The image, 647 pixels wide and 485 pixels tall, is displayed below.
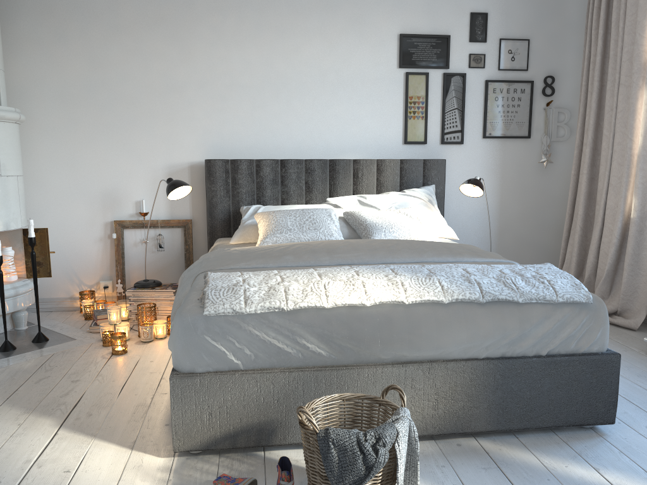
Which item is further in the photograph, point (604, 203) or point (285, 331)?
point (604, 203)

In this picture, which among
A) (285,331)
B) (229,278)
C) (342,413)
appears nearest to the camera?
(342,413)

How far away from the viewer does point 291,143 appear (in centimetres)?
397

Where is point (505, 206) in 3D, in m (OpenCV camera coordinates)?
(1.38, -0.35, 4.25)

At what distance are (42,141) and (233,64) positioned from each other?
1382mm

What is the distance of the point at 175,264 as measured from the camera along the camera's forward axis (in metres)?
4.00

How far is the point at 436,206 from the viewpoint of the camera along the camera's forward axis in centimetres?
382

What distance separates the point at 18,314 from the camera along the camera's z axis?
344 cm

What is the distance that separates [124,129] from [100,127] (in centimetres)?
15

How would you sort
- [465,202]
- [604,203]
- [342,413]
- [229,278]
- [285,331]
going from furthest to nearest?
[465,202], [604,203], [229,278], [285,331], [342,413]

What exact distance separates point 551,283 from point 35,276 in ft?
8.93

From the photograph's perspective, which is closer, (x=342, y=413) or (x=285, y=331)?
(x=342, y=413)

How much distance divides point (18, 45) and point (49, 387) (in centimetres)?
236

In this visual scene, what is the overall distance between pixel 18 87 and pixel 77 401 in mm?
2348

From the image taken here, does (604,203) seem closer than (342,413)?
No

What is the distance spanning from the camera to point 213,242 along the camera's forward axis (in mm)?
3850

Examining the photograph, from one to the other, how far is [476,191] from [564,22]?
155 cm

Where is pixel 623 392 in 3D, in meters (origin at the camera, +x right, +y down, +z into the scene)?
(1.35, 0.63, 2.52)

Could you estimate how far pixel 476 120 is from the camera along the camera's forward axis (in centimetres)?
412

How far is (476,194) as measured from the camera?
3.64 metres

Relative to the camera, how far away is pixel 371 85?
3980 mm

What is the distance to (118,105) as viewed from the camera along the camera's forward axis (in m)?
3.79

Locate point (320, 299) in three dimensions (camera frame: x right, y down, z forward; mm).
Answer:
(-10, 160, 1939)
